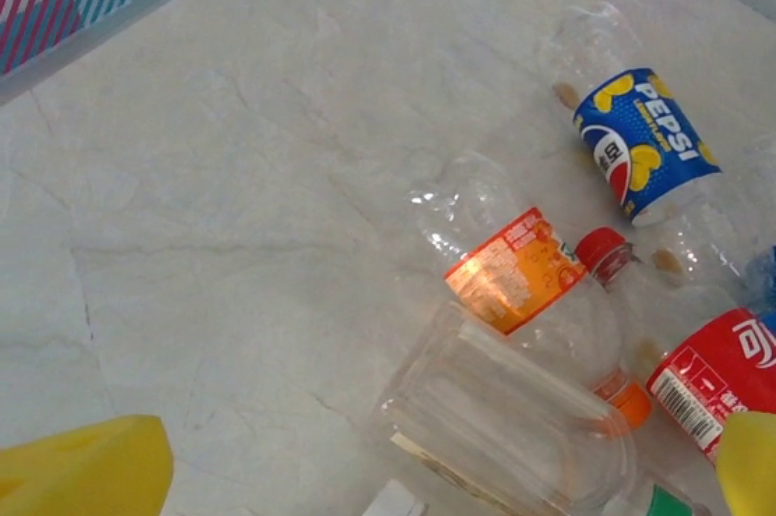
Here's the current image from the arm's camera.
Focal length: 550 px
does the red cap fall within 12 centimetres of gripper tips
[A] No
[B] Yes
[A] No
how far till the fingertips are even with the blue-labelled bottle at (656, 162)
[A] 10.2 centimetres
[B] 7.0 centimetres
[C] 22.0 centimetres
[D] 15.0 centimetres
[C] 22.0 centimetres
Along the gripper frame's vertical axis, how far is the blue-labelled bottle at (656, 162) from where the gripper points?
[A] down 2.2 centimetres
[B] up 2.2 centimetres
[A] down 2.2 centimetres
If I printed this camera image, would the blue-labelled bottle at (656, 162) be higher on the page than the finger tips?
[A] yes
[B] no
[A] yes
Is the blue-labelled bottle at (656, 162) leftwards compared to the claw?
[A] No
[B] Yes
[A] No
